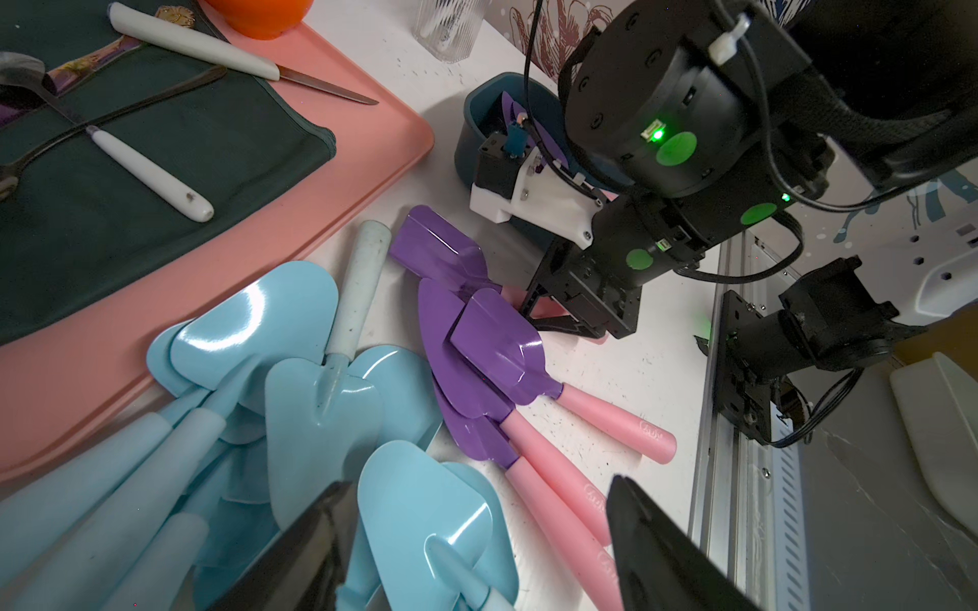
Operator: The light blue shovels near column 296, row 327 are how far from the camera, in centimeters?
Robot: 21.6
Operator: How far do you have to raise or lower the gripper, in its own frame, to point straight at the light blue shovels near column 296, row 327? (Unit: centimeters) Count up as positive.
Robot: -2.5
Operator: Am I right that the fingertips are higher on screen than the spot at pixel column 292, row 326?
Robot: no
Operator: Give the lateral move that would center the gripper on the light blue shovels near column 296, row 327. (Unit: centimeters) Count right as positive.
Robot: -11.7
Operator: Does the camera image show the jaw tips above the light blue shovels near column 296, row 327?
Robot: no
